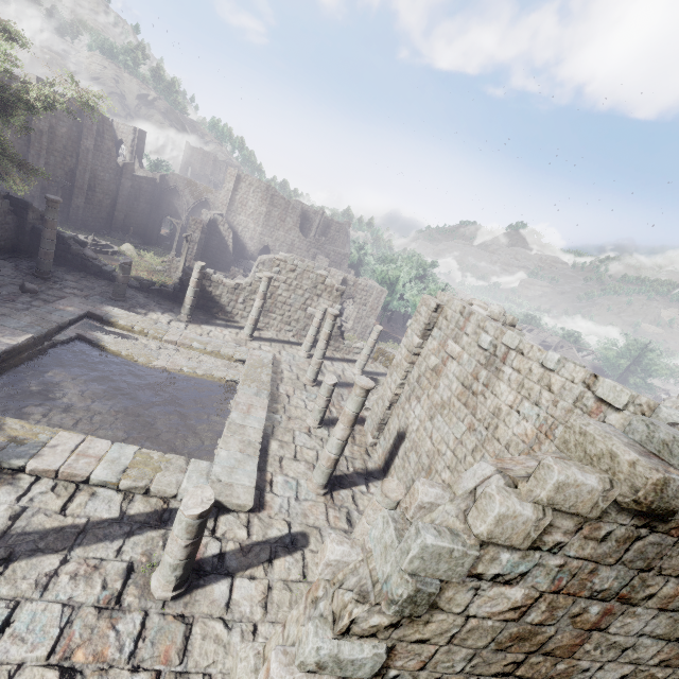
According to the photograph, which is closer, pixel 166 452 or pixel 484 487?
pixel 484 487

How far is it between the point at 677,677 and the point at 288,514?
25.4 ft

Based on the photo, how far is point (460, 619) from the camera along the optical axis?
2.95 metres

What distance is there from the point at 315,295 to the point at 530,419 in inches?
634

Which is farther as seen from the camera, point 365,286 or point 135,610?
point 365,286

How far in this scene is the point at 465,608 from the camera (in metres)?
2.90

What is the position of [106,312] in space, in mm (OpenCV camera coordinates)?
(-10509, -1221, 15320)

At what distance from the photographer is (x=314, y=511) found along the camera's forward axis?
32.4 feet

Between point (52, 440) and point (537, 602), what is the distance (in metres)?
10.1

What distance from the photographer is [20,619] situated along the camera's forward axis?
17.9ft

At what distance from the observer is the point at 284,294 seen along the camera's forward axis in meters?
21.5

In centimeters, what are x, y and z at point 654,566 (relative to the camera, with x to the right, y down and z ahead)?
(277, 200, 299)

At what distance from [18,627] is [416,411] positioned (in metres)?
10.4

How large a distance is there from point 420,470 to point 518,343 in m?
4.97

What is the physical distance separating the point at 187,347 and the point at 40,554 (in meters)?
10.4

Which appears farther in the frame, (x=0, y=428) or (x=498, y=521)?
(x=0, y=428)

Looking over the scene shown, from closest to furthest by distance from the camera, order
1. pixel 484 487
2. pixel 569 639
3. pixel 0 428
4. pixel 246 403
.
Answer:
1. pixel 484 487
2. pixel 569 639
3. pixel 0 428
4. pixel 246 403

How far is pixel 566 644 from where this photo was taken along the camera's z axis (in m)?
3.29

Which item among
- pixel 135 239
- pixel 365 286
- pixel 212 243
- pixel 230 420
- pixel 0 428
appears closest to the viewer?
pixel 0 428

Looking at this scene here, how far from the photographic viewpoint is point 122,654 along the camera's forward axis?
18.2 ft

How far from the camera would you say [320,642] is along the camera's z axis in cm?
280

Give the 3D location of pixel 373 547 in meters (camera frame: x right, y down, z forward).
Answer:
(0.32, 1.93, 3.15)

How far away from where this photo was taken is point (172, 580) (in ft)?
20.9
